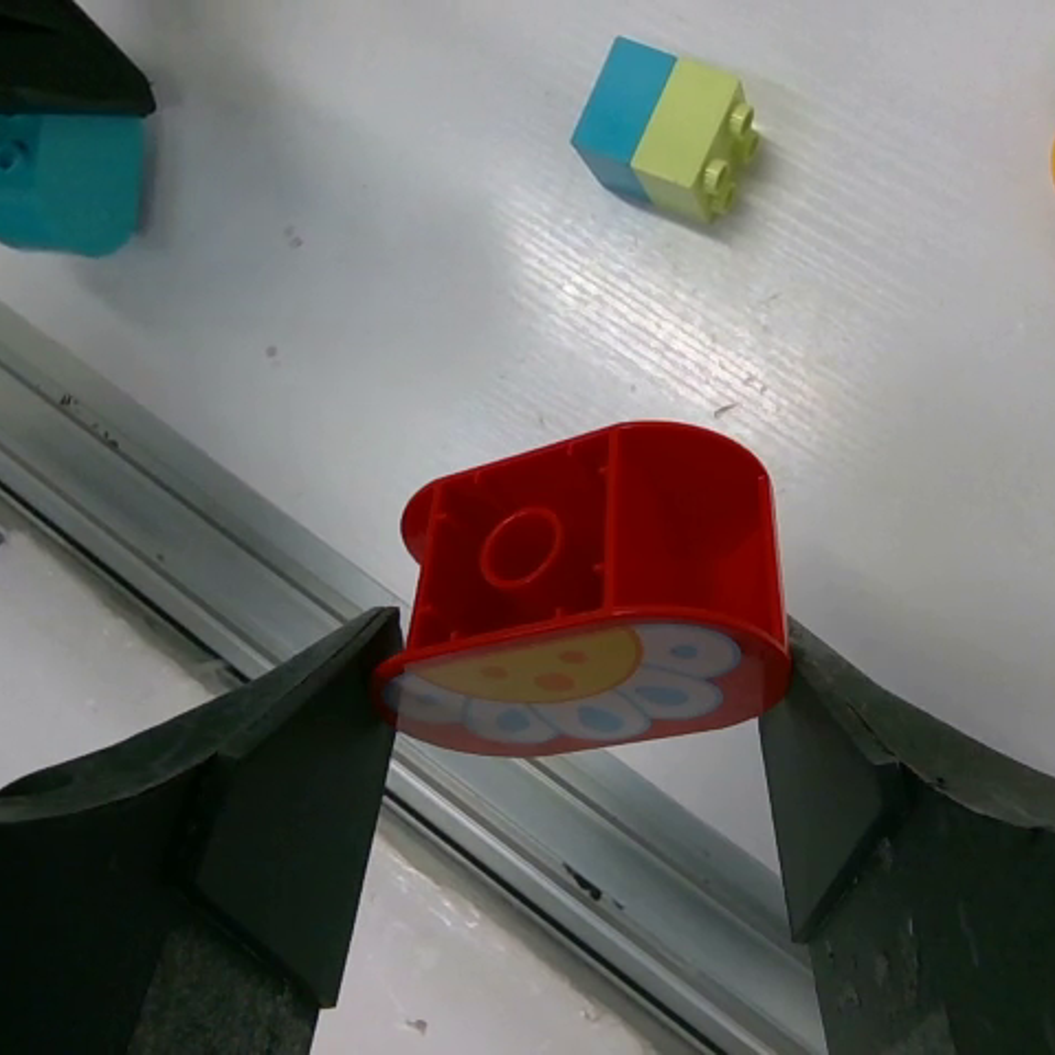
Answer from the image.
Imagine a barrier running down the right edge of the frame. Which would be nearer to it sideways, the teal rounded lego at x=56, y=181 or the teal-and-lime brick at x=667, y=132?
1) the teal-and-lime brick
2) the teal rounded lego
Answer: 1
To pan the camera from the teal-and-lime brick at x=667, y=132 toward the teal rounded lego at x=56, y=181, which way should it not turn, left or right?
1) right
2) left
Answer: 1
